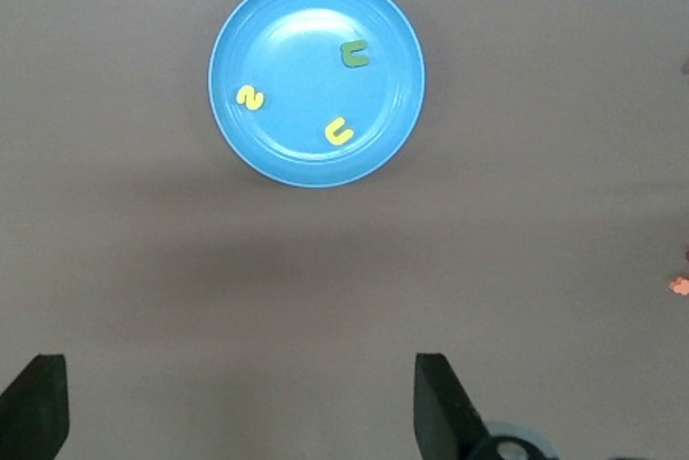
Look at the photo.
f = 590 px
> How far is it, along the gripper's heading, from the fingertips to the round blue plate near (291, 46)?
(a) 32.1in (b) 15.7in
(b)
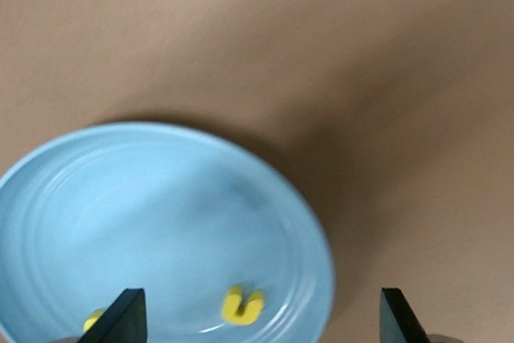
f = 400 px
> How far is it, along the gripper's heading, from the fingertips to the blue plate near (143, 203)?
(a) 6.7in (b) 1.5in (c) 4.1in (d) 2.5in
(d)
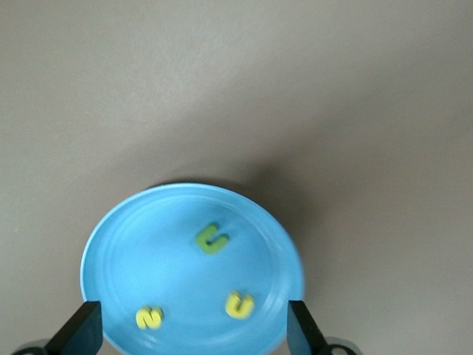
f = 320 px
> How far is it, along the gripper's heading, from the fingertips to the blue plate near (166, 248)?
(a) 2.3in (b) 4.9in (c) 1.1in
(b)
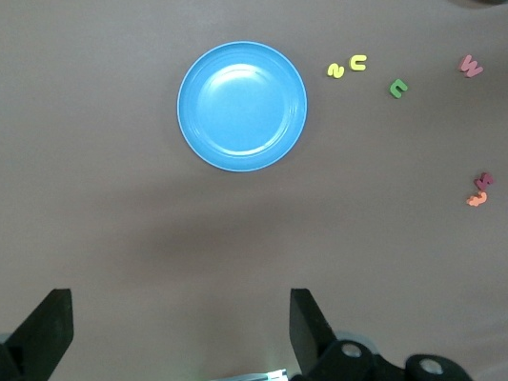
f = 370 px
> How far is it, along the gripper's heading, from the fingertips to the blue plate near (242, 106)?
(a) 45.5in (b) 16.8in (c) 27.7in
(b)
